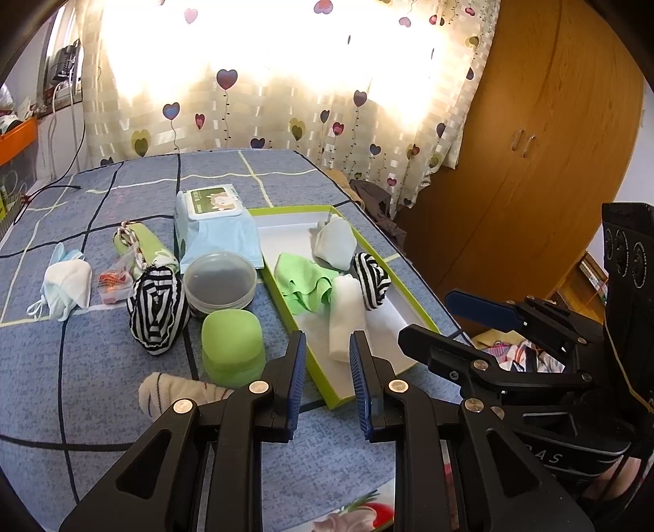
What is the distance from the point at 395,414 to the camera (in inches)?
2.75

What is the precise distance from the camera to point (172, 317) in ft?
0.700

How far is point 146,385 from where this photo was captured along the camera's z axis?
0.143m

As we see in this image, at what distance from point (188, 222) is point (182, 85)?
1.661 ft

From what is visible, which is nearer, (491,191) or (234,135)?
(234,135)

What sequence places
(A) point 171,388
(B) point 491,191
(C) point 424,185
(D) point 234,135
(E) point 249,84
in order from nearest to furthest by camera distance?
(A) point 171,388 < (E) point 249,84 < (D) point 234,135 < (B) point 491,191 < (C) point 424,185

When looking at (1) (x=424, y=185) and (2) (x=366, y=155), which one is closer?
(2) (x=366, y=155)

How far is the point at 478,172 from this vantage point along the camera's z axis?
80.9cm

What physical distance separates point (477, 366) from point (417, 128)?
995 millimetres

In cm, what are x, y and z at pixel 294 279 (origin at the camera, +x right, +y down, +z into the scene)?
(-3.6, 0.5, 29.8)

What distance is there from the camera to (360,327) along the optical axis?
0.852 ft

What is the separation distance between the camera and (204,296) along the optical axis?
7.76 inches

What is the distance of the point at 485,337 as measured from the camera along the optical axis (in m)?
0.813

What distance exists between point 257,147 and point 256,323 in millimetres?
654

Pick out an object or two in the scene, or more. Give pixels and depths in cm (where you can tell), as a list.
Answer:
- green-rimmed box (292, 318): 23.7 cm
- green lidded case (230, 339): 17.5 cm
- beige striped sock (176, 390): 14.7 cm
- green roll (143, 242): 24.7 cm
- wipes pack (216, 228): 25.1 cm
- white face mask (68, 286)

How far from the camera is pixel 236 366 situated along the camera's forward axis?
0.168m

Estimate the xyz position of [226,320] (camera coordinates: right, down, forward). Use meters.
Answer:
(-0.078, 0.036, 0.185)
